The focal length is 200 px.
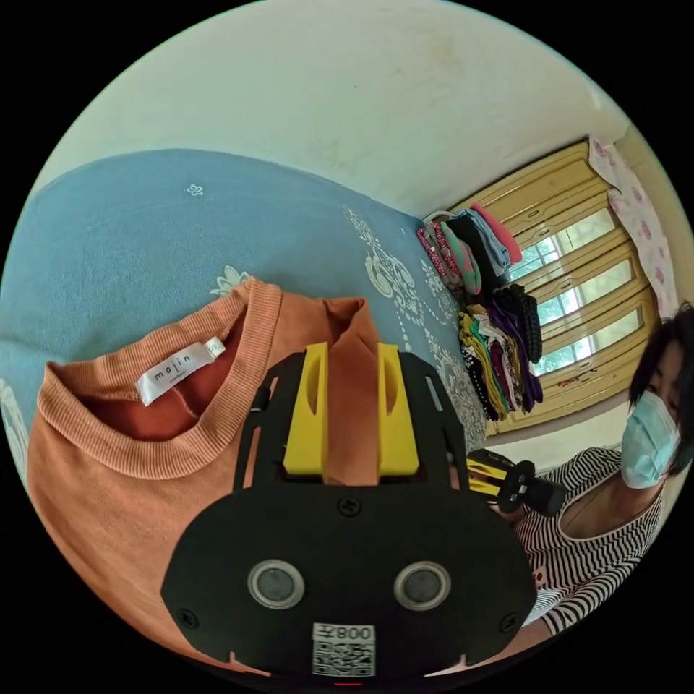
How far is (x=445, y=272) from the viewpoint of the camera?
4.078ft

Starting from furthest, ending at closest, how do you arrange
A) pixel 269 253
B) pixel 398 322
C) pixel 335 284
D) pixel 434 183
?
pixel 434 183 → pixel 398 322 → pixel 335 284 → pixel 269 253

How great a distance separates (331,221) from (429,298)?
59.1cm

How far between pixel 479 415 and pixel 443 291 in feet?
2.46

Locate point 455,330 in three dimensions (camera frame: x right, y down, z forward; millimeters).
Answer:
(590, -127, 1029)

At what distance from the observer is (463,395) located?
78.4 cm

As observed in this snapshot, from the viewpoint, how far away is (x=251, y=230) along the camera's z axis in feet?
0.99

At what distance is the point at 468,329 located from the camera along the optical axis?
96.4 centimetres

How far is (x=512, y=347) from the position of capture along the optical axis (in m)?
0.81

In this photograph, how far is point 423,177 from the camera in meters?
0.92

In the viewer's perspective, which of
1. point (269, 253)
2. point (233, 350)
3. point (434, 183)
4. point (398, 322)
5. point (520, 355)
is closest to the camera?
point (233, 350)

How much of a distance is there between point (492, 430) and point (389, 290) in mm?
2731

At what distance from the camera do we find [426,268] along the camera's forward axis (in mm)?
1087

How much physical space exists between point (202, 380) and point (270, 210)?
1.224 ft

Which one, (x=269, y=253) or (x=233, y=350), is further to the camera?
(x=269, y=253)

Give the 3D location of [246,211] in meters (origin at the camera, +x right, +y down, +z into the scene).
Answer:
(-0.197, -0.274, 0.306)

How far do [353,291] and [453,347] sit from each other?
2.203 ft

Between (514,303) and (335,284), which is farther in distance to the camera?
(514,303)

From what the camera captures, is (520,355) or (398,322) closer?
(398,322)

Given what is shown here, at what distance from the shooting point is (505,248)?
3.364ft

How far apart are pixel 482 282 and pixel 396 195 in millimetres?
808

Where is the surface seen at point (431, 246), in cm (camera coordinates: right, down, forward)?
(58.0, -75.0, 123.8)

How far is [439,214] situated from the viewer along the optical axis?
1.43m
